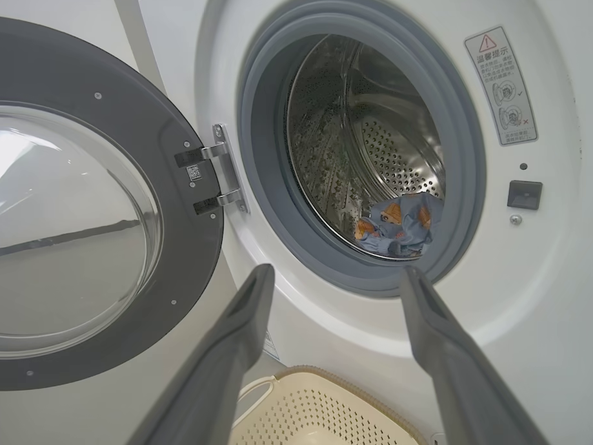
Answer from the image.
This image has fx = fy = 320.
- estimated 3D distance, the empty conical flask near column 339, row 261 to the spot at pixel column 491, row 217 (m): no empty conical flask in this image
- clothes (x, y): column 399, row 225
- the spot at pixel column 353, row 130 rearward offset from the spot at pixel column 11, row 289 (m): 0.351
